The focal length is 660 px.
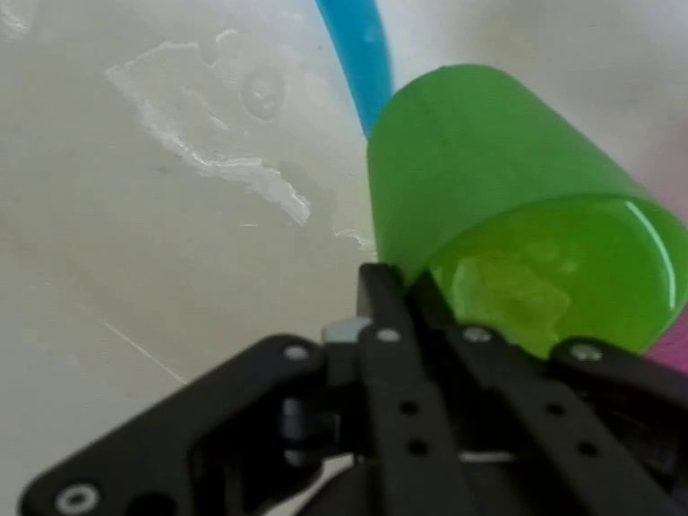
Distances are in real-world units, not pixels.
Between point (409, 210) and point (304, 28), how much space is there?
0.478ft

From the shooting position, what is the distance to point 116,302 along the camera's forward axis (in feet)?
1.169

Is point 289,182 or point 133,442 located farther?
point 289,182

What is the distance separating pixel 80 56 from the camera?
0.305 m

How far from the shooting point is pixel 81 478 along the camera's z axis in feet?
0.283

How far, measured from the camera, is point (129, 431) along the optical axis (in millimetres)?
96

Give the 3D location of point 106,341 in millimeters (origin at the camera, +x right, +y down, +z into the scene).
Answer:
(-133, 47, 358)

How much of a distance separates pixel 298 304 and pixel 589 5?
18.7 cm

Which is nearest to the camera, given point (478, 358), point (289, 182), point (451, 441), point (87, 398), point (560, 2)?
point (451, 441)

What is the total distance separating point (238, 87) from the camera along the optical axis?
0.985 feet

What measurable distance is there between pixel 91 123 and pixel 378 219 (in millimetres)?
194

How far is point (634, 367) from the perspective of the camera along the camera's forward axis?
0.122m

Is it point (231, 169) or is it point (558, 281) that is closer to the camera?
point (558, 281)

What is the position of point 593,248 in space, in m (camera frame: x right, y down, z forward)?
(0.071, -0.003, 0.197)

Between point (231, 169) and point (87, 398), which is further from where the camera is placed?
point (87, 398)

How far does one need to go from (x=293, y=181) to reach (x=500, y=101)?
0.142 m

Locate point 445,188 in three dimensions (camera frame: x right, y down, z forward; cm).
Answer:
(2.5, -1.7, 16.7)

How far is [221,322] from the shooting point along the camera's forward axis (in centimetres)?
35.3

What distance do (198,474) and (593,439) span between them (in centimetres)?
5.5

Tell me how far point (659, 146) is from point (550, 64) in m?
0.057

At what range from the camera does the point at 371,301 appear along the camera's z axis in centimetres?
14.8

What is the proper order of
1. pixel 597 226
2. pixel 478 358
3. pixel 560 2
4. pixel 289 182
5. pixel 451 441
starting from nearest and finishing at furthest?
pixel 451 441
pixel 478 358
pixel 597 226
pixel 560 2
pixel 289 182

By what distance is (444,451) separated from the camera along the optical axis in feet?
0.298
